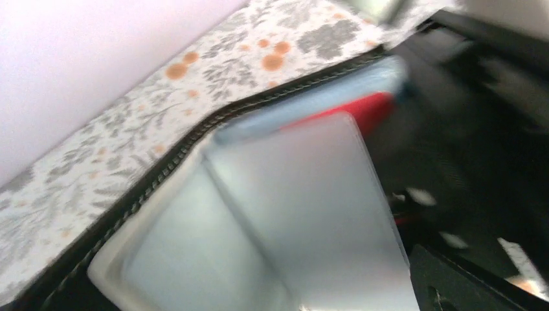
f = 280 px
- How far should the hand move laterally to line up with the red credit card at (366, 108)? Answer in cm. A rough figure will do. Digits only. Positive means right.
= +3
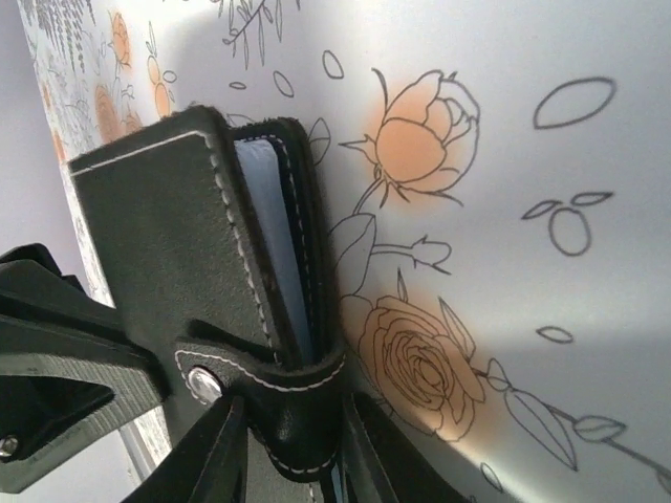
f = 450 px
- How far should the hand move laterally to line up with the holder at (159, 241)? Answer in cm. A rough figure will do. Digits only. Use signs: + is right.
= -3
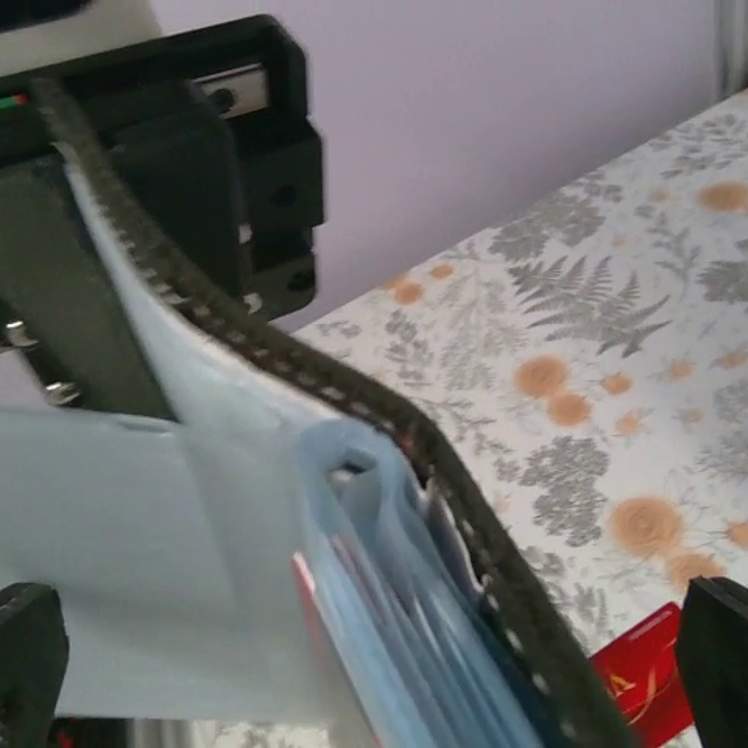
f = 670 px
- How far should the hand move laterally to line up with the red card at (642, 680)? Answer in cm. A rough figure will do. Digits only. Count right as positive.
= +14
